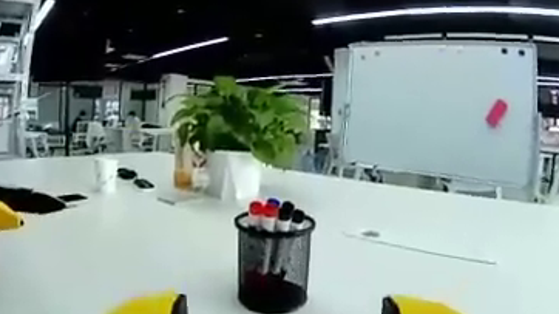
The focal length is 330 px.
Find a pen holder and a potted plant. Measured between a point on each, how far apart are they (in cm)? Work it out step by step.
Pen holder: at (274, 260), depth ~ 31.9 cm
Potted plant: at (243, 126), depth ~ 78.8 cm
Gap across the image ~ 19.0 cm
Depth gap = 78.8 - 31.9 = 46.9 cm
Total distance = sqrt(gap across the image**2 + depth gap**2) = sqrt(19.0**2 + 46.9**2) = 50.6 cm
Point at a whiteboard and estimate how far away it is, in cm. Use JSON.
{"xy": [422, 98], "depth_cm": 130.0}
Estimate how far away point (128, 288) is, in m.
0.350
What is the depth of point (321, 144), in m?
4.791
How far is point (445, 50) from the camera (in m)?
1.221
